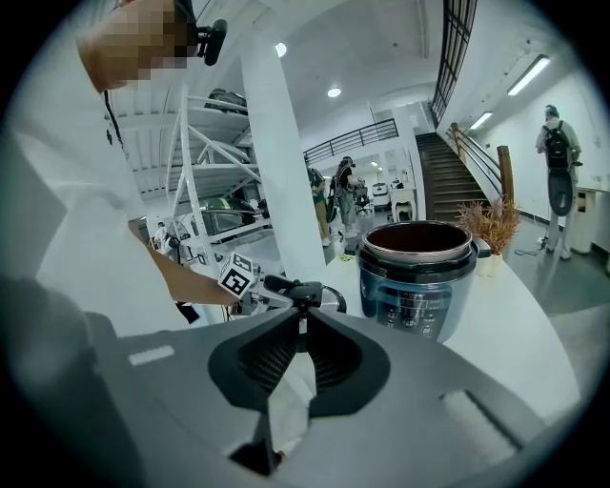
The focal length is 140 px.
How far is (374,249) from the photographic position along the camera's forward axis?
0.232m

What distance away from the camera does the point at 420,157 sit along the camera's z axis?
1655mm

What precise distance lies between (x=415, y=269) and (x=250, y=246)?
0.955 meters

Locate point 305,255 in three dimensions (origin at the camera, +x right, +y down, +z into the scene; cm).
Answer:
(-0.2, 11.1, 99.3)

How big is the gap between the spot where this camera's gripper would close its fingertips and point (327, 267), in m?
0.576

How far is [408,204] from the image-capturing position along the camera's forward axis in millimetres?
2331

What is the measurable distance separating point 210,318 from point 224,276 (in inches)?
18.55

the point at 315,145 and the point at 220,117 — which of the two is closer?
the point at 220,117

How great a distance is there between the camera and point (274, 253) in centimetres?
108.6

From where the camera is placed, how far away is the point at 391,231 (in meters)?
0.329

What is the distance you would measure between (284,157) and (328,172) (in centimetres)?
665.3

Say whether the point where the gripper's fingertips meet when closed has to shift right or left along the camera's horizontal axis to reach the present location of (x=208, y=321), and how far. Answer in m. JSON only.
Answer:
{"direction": "left", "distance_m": 0.436}

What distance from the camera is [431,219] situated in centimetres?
183.9

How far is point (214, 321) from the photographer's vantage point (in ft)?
1.799

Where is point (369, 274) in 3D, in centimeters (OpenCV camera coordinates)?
(11.0, 6.1, 23.4)

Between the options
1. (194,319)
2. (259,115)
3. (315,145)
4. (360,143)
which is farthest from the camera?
(315,145)

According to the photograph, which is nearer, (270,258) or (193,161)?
(270,258)

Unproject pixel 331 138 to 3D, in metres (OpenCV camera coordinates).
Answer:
(1.170, -4.657, 5.791)

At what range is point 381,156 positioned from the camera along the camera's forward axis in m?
5.047

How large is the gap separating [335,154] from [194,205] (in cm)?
690.7

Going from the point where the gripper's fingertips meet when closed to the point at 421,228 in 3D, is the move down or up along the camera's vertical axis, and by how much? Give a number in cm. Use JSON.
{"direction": "up", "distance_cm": 8.2}

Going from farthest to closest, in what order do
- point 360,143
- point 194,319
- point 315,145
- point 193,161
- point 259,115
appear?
point 315,145 > point 360,143 > point 193,161 > point 259,115 > point 194,319

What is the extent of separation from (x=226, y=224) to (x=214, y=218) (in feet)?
0.260

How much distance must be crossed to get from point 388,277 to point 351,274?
1.233 ft

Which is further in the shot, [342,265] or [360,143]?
[360,143]

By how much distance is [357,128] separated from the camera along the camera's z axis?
516.4 cm

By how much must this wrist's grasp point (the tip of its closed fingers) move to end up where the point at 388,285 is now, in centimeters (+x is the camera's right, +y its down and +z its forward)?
(13.2, 1.6, 9.0)
